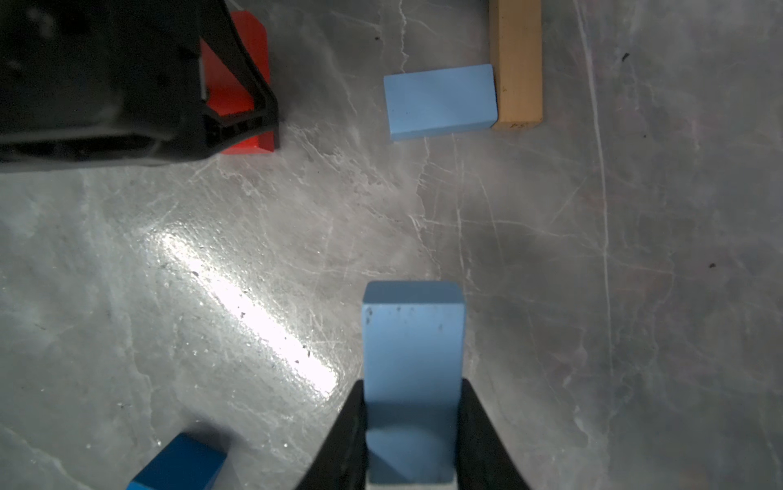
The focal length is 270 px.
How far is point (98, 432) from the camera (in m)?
0.156
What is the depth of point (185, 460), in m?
0.148
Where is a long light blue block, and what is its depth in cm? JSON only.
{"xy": [439, 101], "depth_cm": 14.9}
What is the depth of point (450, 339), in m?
0.076
